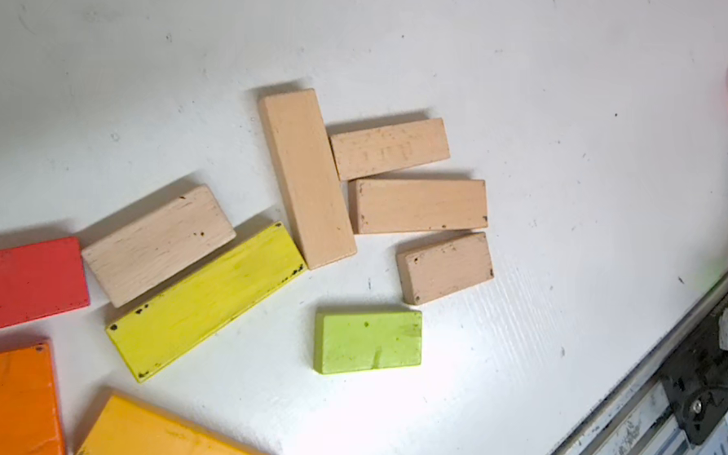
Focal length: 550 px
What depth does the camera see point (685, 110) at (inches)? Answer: about 17.4 in
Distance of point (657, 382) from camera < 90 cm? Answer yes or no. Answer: yes
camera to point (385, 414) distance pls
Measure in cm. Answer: about 32.3 cm
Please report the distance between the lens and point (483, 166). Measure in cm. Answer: about 35.7 cm
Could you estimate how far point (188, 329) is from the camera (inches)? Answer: about 10.8 in
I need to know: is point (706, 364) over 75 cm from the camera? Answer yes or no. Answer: no
